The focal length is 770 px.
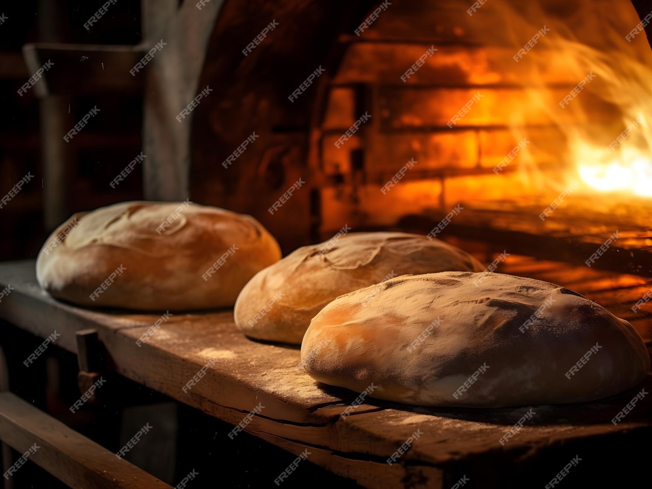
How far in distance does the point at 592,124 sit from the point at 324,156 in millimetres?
1396

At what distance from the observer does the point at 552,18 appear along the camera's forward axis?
360cm

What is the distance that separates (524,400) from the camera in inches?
64.8

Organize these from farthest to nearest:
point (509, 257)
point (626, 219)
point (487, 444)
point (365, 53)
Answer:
point (365, 53)
point (509, 257)
point (626, 219)
point (487, 444)

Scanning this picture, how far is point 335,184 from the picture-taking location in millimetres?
4004

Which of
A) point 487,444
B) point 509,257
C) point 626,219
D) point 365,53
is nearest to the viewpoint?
point 487,444

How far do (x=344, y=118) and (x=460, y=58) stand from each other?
0.66 m

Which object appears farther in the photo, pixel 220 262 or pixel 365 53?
pixel 365 53

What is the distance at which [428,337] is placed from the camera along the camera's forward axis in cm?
171

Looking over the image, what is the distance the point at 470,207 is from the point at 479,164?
0.36m

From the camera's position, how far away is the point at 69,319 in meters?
2.94

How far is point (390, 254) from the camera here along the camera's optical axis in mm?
2465

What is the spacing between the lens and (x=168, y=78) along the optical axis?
12.8 ft

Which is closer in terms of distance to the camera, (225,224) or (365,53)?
(225,224)

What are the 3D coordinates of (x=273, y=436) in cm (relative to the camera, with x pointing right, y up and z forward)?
(-13, -46, 182)

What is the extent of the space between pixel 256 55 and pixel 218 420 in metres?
1.71

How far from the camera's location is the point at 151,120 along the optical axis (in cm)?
405

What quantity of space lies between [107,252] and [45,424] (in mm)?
781

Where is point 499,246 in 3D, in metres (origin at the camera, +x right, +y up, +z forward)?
(0.73, -0.01, 3.25)

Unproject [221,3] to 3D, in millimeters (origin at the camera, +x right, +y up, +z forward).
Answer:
(-469, 1081, 3453)

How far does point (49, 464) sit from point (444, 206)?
2218 millimetres

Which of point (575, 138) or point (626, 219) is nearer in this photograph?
point (626, 219)

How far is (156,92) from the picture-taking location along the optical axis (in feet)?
13.2
